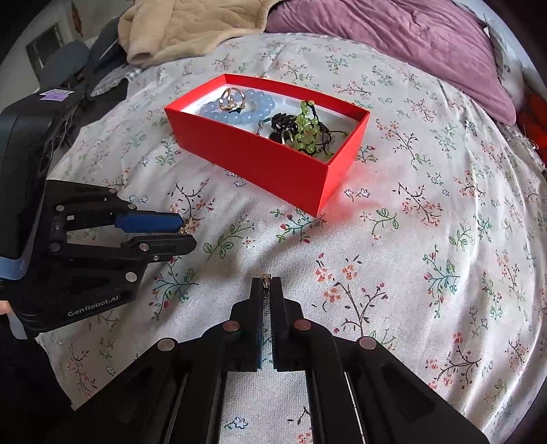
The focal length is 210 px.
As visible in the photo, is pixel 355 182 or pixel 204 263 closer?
pixel 204 263

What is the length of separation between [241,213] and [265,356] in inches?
4.31

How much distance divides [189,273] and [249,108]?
166mm

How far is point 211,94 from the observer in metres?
0.205

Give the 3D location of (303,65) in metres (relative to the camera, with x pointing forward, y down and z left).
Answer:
(0.280, -0.290, -0.063)

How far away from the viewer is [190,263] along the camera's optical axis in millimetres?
155

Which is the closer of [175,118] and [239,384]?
[239,384]

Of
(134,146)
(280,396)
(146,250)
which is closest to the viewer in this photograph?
(280,396)

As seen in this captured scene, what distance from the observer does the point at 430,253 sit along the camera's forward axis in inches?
5.26

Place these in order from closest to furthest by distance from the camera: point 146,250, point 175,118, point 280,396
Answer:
point 280,396 → point 146,250 → point 175,118

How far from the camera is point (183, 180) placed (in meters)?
0.193

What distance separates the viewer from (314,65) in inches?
10.86

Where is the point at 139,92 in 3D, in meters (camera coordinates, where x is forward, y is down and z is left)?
(0.397, -0.375, 0.345)

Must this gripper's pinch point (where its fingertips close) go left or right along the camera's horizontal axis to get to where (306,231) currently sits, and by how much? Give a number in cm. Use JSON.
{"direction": "right", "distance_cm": 2.8}

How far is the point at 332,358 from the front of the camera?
58mm

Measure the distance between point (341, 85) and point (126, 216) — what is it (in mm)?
335

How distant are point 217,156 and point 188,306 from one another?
13.5cm

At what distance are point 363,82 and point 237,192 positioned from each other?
28.5 cm

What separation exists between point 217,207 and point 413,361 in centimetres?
19.7

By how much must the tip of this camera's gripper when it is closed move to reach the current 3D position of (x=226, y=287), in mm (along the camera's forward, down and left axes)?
(15, 4, 30)

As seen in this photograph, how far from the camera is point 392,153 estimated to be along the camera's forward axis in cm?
19.1

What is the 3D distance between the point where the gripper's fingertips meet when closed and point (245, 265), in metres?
0.029

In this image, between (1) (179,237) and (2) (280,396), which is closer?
(2) (280,396)

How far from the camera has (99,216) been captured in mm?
118

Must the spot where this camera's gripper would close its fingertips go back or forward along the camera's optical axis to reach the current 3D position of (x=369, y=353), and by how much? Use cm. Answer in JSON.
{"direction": "back", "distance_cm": 7.2}

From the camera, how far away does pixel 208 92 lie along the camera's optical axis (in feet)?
0.671

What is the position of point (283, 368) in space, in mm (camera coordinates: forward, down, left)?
(63, 49, -6)
